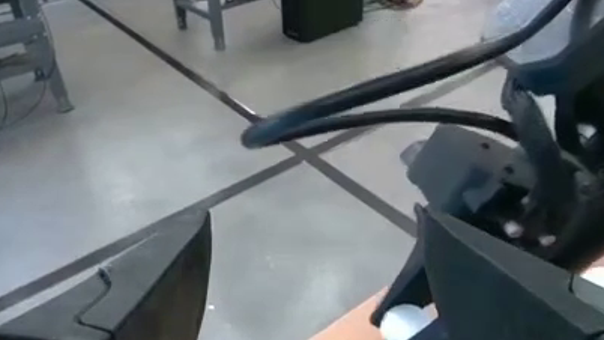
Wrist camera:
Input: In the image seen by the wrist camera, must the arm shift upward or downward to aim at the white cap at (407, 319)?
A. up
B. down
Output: B
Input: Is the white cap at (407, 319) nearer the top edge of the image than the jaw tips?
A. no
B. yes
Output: A
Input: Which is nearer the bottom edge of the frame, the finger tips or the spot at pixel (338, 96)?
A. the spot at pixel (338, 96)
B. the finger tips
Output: B
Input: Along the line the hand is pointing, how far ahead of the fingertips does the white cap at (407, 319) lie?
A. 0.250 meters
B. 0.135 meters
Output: B
